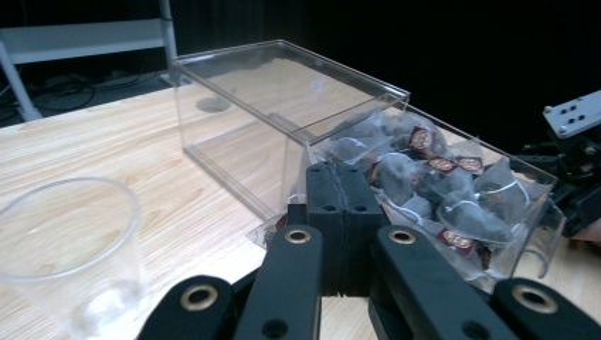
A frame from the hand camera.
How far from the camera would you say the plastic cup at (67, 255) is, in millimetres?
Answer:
Roughly 206 millimetres.
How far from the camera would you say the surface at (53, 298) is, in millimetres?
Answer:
Roughly 148 millimetres.
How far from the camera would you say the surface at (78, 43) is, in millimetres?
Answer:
Roughly 1433 millimetres.
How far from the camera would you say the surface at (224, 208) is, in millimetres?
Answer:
Roughly 305 millimetres.
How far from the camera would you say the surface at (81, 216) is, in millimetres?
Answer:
Roughly 196 millimetres.
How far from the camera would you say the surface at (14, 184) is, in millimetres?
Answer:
Roughly 294 millimetres.
